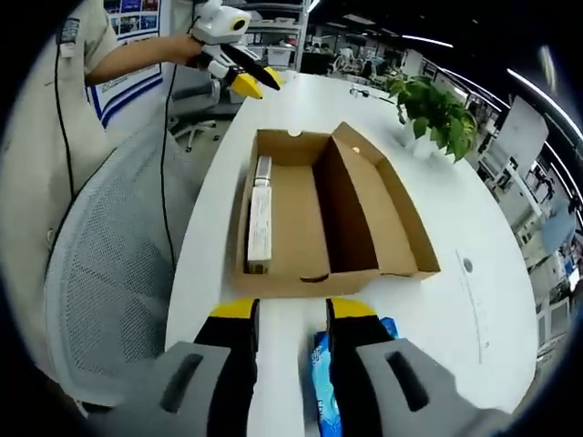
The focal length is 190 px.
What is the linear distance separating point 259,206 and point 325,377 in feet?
0.771

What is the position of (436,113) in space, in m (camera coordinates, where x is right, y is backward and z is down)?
(0.438, -0.397, -0.309)

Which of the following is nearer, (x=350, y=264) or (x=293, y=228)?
(x=350, y=264)

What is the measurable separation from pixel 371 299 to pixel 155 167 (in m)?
0.413

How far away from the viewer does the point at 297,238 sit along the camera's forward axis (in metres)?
0.306

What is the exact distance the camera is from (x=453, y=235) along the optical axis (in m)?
0.352

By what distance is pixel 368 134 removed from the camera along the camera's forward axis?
60.5 centimetres

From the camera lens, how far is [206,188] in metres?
0.355

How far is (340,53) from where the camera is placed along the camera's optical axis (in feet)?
12.991

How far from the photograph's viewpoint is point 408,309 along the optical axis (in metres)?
0.242

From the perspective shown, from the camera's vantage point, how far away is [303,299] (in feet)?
0.813

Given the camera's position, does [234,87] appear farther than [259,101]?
No

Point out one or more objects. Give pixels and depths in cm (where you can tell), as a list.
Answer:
- pack (326, 401)
- white table (474, 300)
- grey mesh chair (105, 282)
- brown cardboard shoe box (314, 214): 34.1 cm

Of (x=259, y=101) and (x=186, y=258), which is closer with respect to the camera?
(x=186, y=258)

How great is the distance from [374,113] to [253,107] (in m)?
0.583

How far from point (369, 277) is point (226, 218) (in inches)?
9.57

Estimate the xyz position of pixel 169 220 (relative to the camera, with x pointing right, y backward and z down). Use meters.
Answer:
(-0.225, -0.302, 0.010)

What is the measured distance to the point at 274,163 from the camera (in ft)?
1.344
